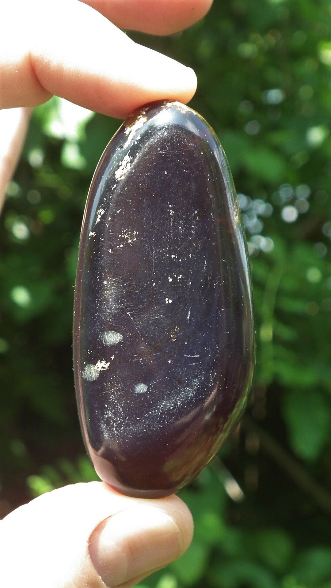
### How long is the dark purple stone at 162,304 at its longest point? Round it.
3 inches

### Give the depth of the dark purple stone at 162,304 relative to the camera. Round it.
6 inches

